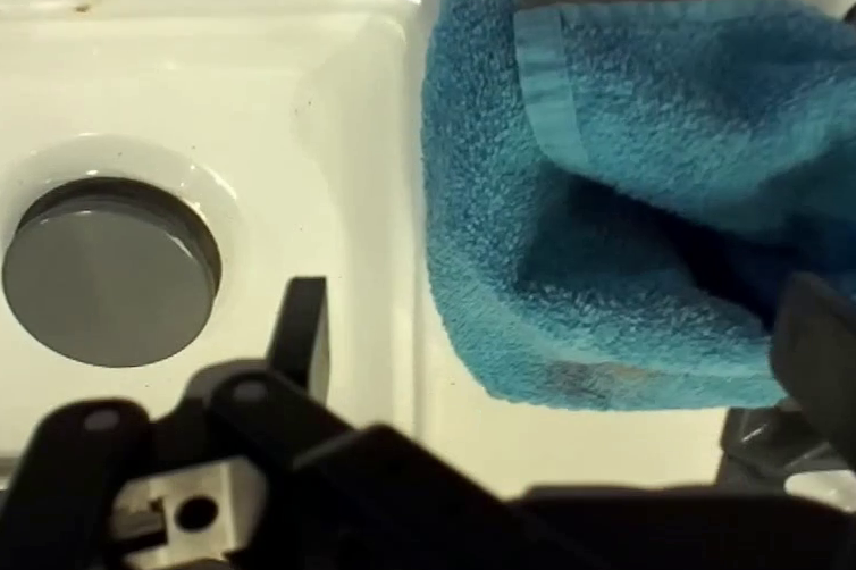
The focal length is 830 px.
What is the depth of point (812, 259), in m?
0.26
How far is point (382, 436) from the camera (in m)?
0.10
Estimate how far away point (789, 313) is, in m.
0.15
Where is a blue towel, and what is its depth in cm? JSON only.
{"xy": [682, 152], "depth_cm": 24.5}
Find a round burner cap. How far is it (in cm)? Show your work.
Pixel: (112, 260)
Edge pixels: (17, 228), (207, 317)
Apparent size = sqrt((207 - 17)^2 + (317 - 228)^2) = 210 px
True size ≈ 7.9 cm
Distance from the camera = focal length * true size / apparent size = 830 * 7.9 / 210 = 31.2 cm
